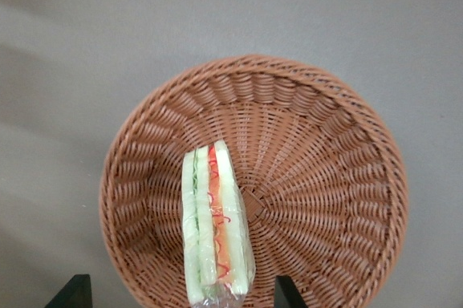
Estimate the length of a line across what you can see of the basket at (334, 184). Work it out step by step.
Actual span ≈ 29.2 cm
Edge pixels: (109, 255), (395, 145)
Span in the image = sqrt((395 - 109)^2 + (255 - 145)^2) = 306 px
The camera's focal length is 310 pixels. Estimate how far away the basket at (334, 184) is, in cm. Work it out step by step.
Depth = focal length * actual span / span in the image = 310 * 29.2 / 306 = 29.6 cm
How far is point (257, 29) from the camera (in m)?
0.319
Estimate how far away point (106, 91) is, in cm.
34.4
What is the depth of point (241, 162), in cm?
33.2
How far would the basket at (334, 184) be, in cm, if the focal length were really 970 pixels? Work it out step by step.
Depth = focal length * actual span / span in the image = 970 * 29.2 / 306 = 92.6 cm
